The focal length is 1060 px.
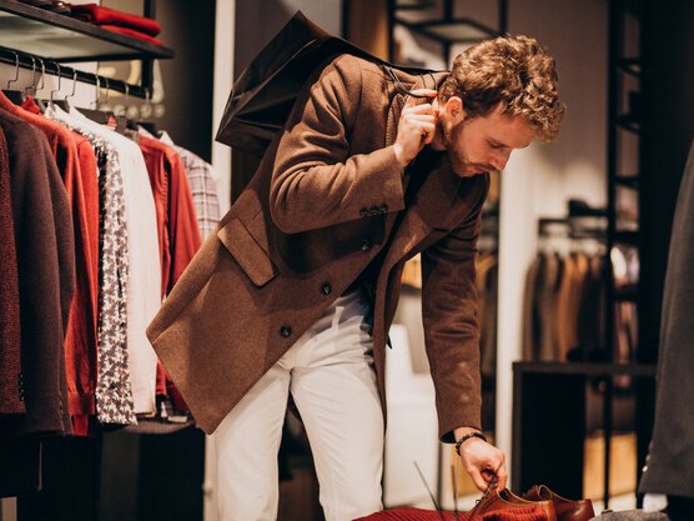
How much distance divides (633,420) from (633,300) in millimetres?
589

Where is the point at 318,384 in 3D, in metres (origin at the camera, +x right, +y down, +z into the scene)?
(-0.06, 0.26, 2.23)

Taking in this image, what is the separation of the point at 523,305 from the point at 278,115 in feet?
11.4

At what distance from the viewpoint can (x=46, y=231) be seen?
2781 millimetres

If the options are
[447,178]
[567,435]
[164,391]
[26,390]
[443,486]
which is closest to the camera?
[447,178]

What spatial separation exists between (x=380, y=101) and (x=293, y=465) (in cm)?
254

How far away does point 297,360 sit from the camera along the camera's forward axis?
223cm

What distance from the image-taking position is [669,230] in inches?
205

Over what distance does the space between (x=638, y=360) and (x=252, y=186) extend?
2596mm

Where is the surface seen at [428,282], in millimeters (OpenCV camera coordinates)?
(184, 51, 2396)

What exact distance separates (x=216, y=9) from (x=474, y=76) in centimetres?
274

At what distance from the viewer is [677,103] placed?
511 centimetres

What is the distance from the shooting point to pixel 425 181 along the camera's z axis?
2230mm

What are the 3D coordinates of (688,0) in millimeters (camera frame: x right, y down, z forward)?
(1645, -1251, 5113)

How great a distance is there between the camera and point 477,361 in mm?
2342

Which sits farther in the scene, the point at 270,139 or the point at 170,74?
the point at 170,74

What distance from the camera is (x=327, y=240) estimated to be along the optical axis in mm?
2184

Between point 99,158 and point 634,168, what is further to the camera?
point 634,168

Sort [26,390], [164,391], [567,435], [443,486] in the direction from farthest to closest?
[443,486], [567,435], [164,391], [26,390]

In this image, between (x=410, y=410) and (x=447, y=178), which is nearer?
(x=447, y=178)

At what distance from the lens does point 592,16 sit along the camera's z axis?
546 centimetres

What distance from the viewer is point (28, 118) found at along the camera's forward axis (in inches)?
119

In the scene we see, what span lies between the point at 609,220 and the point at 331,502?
3.42 meters
